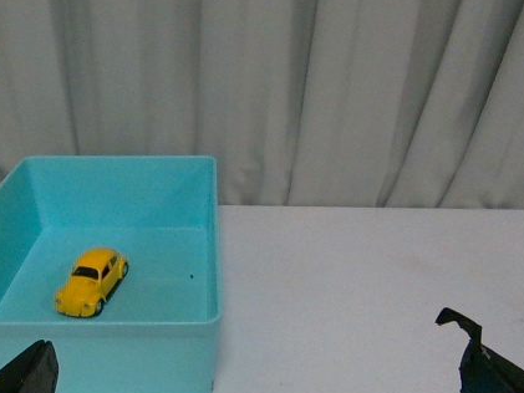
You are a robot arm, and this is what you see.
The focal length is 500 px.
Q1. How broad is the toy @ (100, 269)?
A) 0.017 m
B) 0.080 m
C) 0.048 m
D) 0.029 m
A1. C) 0.048 m

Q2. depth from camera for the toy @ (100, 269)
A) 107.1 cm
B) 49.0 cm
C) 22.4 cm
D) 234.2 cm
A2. B) 49.0 cm

